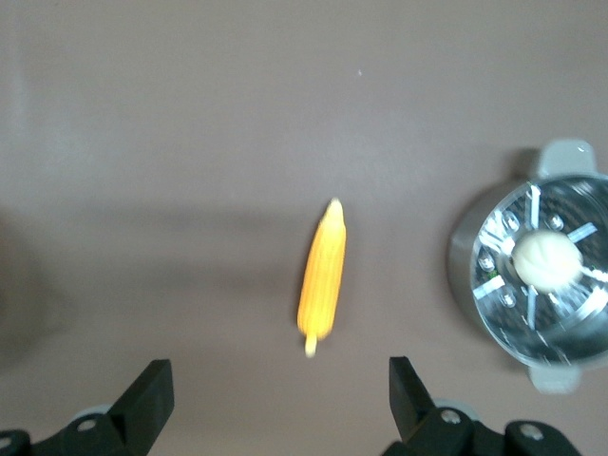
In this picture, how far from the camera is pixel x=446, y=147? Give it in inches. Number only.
19
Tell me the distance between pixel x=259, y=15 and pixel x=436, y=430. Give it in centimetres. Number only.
50
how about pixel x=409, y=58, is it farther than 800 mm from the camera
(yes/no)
no
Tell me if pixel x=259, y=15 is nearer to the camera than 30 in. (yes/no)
yes
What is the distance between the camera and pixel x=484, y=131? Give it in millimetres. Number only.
482
